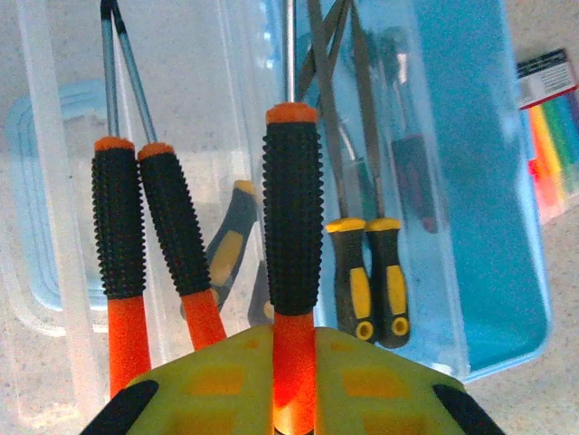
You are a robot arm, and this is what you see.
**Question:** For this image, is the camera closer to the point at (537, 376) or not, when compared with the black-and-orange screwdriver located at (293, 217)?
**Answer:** no

